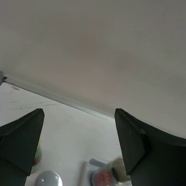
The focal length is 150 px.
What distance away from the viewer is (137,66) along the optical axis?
1.498ft

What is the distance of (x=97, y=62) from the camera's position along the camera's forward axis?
1.557 ft

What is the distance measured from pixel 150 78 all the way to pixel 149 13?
7.55 inches

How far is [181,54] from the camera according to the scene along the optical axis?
407 millimetres

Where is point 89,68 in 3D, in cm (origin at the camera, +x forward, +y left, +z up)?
(49.8, 1.3, 7.9)

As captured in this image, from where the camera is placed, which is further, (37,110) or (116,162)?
(116,162)

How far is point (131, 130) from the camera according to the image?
0.329 ft

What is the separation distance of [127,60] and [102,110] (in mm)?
264

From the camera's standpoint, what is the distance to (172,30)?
1.207 ft

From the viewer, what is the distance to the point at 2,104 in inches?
20.30

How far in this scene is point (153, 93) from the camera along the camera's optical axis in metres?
0.520

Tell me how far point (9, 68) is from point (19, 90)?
0.098 m

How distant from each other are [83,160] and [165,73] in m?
0.371

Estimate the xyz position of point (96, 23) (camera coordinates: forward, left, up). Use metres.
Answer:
(0.389, -0.009, 0.178)

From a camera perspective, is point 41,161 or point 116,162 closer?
point 116,162

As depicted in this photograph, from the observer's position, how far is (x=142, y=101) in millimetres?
560

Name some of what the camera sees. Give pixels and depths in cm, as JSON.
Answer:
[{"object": "grey jar lid", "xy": [48, 179], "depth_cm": 29.6}, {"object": "metal strip", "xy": [59, 100], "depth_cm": 61.2}, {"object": "blurred red-labelled bottle", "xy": [111, 174], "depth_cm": 33.8}]

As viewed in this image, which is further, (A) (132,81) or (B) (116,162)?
(A) (132,81)
